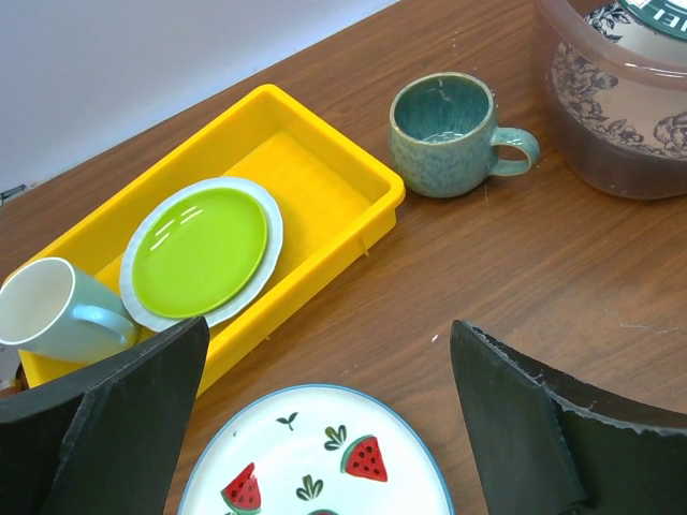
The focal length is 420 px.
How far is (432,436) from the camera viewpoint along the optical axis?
1.077 ft

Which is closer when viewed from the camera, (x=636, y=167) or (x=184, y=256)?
(x=636, y=167)

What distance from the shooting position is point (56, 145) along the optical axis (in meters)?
0.61

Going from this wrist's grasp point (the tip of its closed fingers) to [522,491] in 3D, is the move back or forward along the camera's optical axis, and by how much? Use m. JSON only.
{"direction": "back", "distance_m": 0.059}

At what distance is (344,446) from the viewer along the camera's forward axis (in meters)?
0.32

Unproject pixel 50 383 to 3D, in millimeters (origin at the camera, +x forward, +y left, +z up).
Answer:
(88, 63, -26)

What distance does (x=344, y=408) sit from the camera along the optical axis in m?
0.33

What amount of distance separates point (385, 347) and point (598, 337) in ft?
0.57

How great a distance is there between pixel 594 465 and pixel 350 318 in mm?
331

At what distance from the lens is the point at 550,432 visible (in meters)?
0.08

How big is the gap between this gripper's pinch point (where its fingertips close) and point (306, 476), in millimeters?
222

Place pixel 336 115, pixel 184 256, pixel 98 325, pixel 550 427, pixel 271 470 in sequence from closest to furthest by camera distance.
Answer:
pixel 550 427
pixel 271 470
pixel 98 325
pixel 184 256
pixel 336 115

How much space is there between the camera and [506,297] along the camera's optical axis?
0.37 meters

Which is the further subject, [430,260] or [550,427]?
[430,260]

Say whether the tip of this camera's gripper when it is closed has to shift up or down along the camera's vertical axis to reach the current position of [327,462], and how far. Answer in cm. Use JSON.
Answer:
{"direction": "down", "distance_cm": 13.0}

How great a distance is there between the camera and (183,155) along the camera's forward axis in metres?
0.47

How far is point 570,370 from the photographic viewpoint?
0.33 m

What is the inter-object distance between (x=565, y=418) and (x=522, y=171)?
34.5cm

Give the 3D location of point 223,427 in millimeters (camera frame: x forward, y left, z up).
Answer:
(340, 104, -136)

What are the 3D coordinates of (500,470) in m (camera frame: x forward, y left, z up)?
(0.101, -0.037, -0.051)

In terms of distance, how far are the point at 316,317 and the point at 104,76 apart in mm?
456

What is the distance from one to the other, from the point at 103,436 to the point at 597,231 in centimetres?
40.3

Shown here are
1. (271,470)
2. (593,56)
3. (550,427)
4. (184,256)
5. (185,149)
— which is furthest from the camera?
(185,149)

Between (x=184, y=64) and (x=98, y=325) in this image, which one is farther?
(x=184, y=64)

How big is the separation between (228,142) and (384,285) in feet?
0.86

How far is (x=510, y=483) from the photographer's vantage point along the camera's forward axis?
0.10 metres

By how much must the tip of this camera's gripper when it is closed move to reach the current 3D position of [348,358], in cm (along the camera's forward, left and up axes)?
(22.6, -0.6, -6.3)
